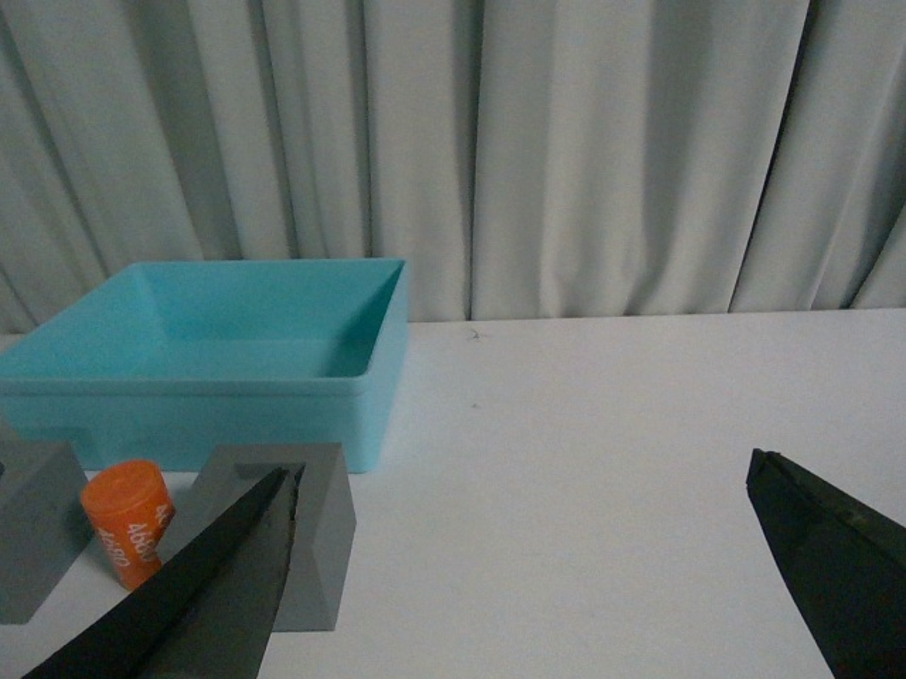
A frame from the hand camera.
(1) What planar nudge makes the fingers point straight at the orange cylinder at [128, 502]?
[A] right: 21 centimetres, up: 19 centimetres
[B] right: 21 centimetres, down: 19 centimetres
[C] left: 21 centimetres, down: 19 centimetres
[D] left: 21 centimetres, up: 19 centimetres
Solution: C
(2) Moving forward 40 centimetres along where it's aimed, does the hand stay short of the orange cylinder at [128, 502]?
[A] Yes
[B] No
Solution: B
